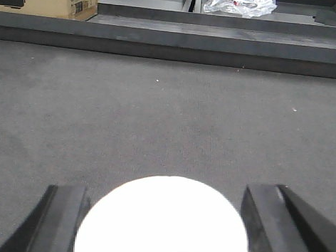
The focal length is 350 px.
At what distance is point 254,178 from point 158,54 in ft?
1.55

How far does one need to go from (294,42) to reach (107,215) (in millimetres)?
1080

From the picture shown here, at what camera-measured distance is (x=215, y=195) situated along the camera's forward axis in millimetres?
132

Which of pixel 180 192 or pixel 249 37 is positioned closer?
pixel 180 192

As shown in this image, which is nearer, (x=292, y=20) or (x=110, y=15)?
(x=110, y=15)

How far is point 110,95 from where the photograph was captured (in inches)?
29.85

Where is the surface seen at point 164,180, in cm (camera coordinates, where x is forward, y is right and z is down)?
(13.6, -0.2, 2.1)

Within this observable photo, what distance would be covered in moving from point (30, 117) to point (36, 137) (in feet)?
0.23

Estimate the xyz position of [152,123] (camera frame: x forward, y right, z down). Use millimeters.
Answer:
(686, -31, -5)

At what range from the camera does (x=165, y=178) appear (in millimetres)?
137

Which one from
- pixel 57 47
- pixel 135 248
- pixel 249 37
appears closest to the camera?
pixel 135 248

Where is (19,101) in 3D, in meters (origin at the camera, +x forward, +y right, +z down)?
(0.709, -0.298, -0.048)

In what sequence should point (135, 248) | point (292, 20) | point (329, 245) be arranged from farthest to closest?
point (292, 20)
point (135, 248)
point (329, 245)

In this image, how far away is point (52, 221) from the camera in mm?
95

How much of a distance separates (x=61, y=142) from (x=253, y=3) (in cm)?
125.9

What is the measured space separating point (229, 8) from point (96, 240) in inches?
61.61

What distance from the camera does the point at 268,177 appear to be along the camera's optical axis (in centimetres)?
58.2

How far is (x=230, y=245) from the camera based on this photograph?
0.337 feet

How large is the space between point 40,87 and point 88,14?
0.37 meters

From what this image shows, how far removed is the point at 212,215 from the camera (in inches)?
4.71

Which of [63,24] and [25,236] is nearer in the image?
[25,236]

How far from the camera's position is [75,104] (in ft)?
2.37

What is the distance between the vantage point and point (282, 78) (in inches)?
35.04
